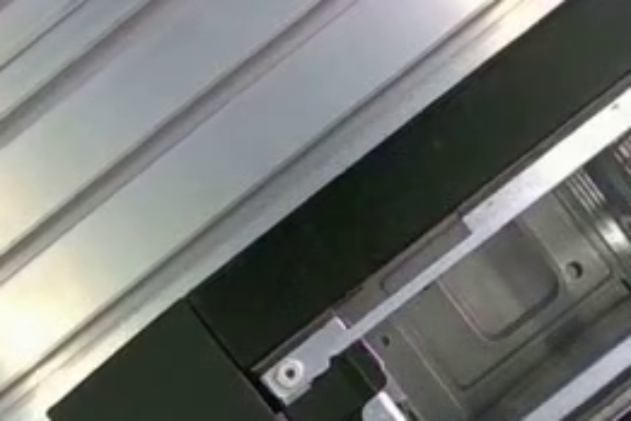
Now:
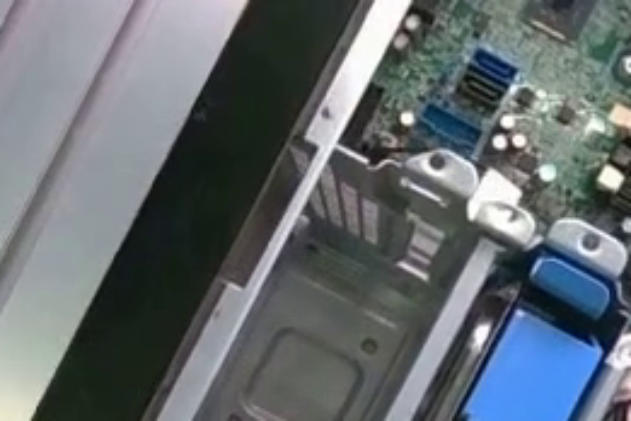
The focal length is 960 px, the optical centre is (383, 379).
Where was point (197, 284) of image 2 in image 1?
[617, 67]
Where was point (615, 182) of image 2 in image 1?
out of view
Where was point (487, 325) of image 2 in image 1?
out of view
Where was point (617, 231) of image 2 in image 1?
out of view
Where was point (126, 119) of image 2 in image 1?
out of view
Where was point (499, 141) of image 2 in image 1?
out of view
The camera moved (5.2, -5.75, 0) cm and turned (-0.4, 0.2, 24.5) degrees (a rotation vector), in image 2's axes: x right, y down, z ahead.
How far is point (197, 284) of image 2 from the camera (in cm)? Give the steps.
Match in image 1: (617, 67)
Lens distortion: small
With the camera's turn undone = (617, 67) rotated by (0.4, -0.2, -24.5) degrees = (462, -9)
Shift in y = -9 - 284 = -293 px
Pixels from centre = -9 - 379 = -388 px
Depth = (focal length * move down - pixels from centre * move ahead) / shift = (960 * (-5.75) - (-388) * 0) / (-293) = (-5520 - 0) / (-293) = -5520 / (-293) = 18.8 cm
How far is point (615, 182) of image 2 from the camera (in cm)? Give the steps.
Match in image 1: out of view, so can't triangulate
Depth: about 32.8 cm
